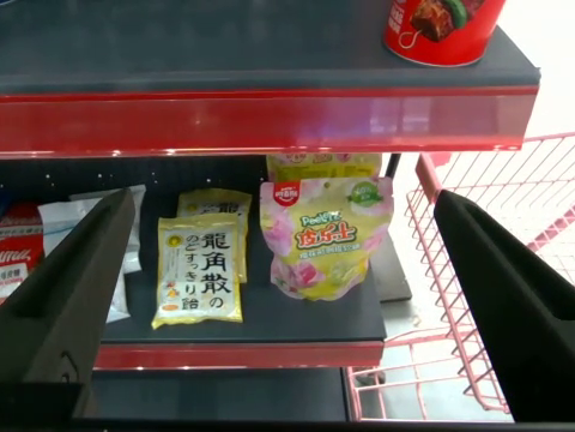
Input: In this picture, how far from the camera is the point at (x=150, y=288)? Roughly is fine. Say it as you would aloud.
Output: sixty-two centimetres
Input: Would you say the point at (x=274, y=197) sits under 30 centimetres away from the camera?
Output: no
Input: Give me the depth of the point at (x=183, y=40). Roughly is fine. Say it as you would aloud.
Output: twenty-seven centimetres
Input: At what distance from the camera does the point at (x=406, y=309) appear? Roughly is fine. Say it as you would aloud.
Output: one hundred twenty-four centimetres
